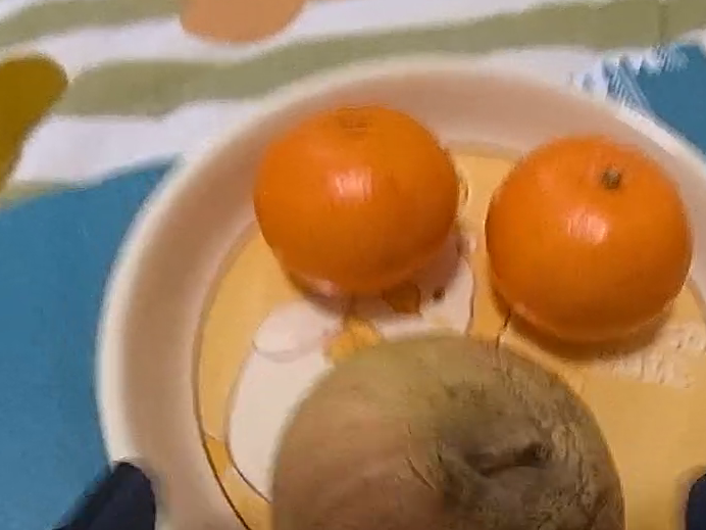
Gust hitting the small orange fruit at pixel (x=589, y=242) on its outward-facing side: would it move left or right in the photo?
Left.
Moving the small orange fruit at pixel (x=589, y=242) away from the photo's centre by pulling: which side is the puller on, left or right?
Right.
